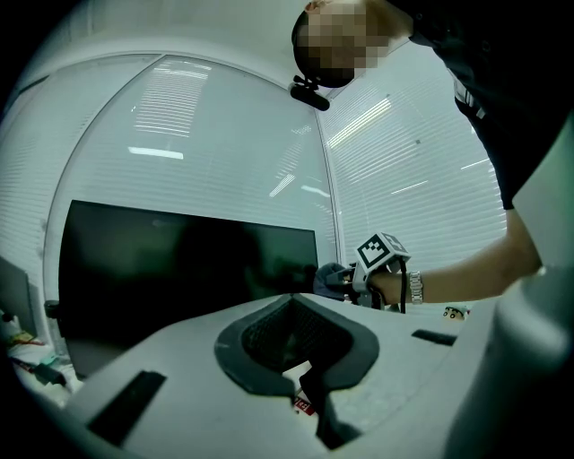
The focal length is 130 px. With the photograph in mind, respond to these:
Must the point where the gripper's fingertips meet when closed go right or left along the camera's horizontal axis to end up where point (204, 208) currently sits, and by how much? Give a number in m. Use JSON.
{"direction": "left", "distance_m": 0.286}

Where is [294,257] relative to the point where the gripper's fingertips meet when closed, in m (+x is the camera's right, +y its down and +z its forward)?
(0.010, 0.025, 0.237)

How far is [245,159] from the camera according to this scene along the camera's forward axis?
52.7cm

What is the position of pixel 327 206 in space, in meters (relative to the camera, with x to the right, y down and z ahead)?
(0.232, -0.121, 0.757)

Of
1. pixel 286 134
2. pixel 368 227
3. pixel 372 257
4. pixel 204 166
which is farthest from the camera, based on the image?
pixel 286 134

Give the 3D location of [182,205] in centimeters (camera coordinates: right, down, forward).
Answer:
(-34.1, -7.1, 37.2)

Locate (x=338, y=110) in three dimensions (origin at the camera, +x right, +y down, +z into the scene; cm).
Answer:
(38.2, -87.8, 78.9)

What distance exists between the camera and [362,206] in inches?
25.30

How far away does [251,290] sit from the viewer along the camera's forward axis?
267mm

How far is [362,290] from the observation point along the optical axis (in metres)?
0.22

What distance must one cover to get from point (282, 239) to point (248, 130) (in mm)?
579

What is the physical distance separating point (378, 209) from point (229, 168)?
2.251 ft

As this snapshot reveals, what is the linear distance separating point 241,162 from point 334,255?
650mm

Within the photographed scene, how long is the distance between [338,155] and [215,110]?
2.458 ft

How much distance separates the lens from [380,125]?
54.6cm

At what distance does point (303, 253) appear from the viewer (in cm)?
36.7

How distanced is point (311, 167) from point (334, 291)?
682 mm

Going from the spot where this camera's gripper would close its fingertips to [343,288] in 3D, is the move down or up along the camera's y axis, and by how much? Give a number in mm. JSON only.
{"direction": "down", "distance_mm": 91}

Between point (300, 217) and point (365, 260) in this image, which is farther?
point (300, 217)

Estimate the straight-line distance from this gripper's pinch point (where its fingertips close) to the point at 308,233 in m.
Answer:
0.29

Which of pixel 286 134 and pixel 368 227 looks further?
pixel 286 134

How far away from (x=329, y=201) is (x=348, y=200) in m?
0.11

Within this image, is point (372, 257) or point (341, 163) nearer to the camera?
point (372, 257)

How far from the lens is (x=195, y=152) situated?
1.358 ft

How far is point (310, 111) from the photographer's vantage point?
0.93 meters

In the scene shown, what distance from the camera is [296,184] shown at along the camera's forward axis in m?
0.66

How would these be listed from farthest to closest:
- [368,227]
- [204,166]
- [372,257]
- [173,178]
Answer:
[368,227]
[204,166]
[173,178]
[372,257]
